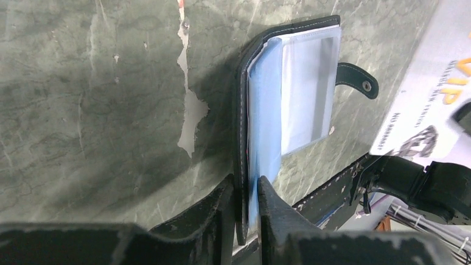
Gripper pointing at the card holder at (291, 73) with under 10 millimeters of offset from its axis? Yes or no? No.
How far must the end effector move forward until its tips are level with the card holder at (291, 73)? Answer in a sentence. The forward distance from the fingertips along the gripper's axis to the card holder at (291, 73) is 76 millimeters.
